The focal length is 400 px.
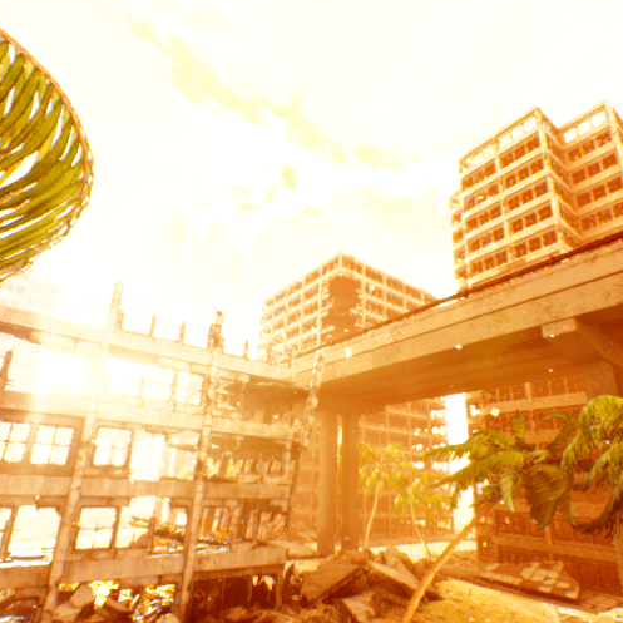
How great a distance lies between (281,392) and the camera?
24.4 m

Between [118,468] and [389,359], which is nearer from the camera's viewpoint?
[118,468]

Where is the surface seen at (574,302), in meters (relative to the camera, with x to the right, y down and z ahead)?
(13.32, -0.36, 20.36)

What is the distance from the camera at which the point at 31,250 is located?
2.36 metres

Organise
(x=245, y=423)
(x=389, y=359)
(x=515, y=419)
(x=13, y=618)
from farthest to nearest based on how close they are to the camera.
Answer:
(x=389, y=359) → (x=245, y=423) → (x=515, y=419) → (x=13, y=618)

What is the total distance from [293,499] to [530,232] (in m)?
36.8

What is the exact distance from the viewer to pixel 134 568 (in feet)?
50.4

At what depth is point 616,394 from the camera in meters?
21.7

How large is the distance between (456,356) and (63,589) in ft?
84.8

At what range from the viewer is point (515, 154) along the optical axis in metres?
48.9

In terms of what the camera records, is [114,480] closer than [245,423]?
Yes

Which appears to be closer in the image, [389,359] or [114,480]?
[114,480]

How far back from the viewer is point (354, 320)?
67.4 metres

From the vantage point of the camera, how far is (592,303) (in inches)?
777

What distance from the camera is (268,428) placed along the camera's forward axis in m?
20.9

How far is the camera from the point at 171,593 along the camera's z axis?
71.5 feet

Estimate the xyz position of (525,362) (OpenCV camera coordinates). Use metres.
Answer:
(14.97, 3.69, 27.76)

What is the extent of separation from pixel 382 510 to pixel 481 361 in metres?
36.6

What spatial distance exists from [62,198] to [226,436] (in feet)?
61.1

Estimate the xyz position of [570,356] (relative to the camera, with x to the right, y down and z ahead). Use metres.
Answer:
(14.44, 2.59, 22.15)

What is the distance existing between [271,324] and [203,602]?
5985cm

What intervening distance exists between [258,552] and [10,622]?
9623 millimetres

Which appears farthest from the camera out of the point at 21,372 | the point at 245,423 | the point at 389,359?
the point at 21,372
